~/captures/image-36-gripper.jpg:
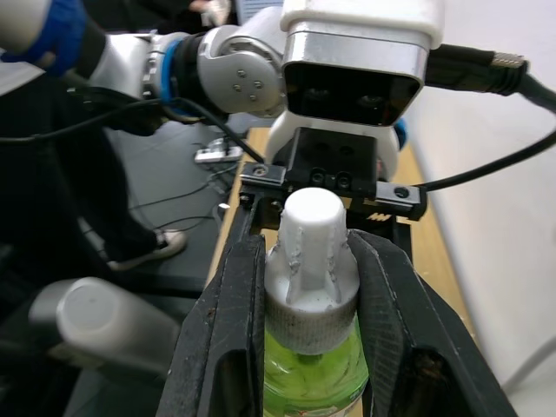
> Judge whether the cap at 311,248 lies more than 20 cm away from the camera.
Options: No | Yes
No
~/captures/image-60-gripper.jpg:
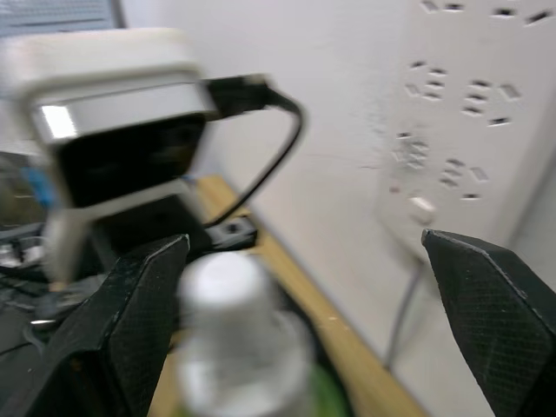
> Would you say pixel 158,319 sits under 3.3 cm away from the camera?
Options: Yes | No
No
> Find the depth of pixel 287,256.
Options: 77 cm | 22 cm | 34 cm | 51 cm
51 cm
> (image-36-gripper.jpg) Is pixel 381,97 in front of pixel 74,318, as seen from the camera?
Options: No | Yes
Yes
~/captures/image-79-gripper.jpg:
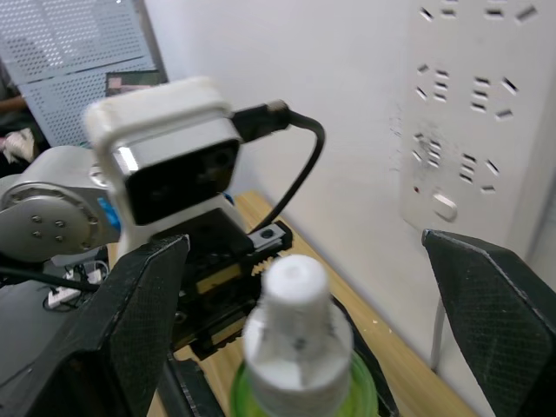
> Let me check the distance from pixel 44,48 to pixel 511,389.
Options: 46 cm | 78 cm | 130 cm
130 cm
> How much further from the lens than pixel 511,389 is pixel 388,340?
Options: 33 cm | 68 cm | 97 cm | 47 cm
33 cm
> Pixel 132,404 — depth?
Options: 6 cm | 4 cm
6 cm
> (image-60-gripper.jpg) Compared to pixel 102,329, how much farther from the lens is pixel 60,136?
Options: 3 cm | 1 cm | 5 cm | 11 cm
3 cm
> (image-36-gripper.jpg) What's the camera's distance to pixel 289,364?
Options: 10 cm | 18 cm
10 cm
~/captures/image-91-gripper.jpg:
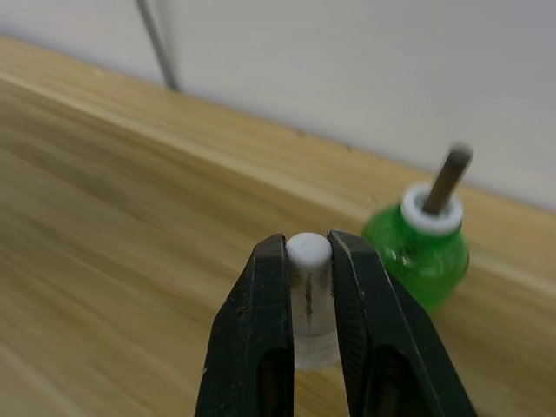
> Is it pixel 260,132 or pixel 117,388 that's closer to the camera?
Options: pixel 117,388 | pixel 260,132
pixel 117,388
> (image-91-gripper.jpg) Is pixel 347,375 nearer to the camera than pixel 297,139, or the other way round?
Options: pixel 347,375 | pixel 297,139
pixel 347,375
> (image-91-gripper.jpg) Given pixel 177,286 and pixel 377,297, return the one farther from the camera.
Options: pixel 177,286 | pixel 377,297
pixel 177,286
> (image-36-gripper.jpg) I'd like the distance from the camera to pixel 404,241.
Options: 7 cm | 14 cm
14 cm
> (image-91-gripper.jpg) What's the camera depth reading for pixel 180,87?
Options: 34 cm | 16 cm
34 cm
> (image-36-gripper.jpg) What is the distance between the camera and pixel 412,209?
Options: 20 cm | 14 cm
14 cm
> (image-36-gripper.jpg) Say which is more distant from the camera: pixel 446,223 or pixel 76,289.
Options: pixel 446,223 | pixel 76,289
pixel 446,223
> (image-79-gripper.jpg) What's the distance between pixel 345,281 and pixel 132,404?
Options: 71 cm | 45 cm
45 cm
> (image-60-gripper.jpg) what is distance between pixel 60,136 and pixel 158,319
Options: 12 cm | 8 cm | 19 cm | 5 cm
5 cm
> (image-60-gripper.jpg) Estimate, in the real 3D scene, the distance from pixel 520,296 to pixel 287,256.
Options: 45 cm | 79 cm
45 cm
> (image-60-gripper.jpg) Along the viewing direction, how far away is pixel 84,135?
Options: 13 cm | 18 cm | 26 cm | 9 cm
9 cm
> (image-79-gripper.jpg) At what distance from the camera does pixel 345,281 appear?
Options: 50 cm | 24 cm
50 cm
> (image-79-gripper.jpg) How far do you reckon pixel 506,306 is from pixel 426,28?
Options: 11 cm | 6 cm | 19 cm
19 cm
